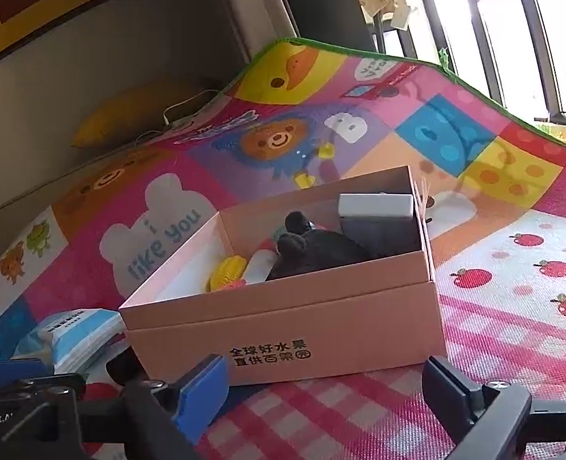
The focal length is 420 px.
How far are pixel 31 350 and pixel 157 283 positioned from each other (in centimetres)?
17.4

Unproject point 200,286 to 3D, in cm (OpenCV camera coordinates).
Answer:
(-7.3, 4.9, 37.1)

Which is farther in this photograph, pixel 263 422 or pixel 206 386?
pixel 263 422

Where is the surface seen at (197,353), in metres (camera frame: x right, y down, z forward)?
(-0.055, 0.076, 0.258)

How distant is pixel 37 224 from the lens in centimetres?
55.8

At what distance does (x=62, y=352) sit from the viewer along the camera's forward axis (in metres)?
0.328

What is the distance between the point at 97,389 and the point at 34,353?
0.311 feet

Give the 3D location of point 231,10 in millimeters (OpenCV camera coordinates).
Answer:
(-105, -414, 729)

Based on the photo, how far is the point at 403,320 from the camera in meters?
0.217

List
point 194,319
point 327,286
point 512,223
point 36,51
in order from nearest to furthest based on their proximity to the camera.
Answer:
point 327,286 < point 194,319 < point 512,223 < point 36,51

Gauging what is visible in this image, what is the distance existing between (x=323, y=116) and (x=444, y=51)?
313.8cm

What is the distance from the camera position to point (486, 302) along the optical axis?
25.7cm

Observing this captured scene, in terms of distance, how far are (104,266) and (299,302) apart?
34.5 cm

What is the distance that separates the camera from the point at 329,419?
0.209 meters

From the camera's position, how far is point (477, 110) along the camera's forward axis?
0.513 metres

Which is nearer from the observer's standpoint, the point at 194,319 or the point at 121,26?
the point at 194,319

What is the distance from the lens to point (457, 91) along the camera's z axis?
1.735 feet

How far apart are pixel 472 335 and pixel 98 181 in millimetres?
537

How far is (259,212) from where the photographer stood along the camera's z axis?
0.425 meters

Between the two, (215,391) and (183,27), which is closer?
(215,391)

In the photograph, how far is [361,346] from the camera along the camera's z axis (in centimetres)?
22.8

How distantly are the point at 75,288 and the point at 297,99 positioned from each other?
0.438 metres

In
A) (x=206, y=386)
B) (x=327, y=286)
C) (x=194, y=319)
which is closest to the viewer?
(x=206, y=386)
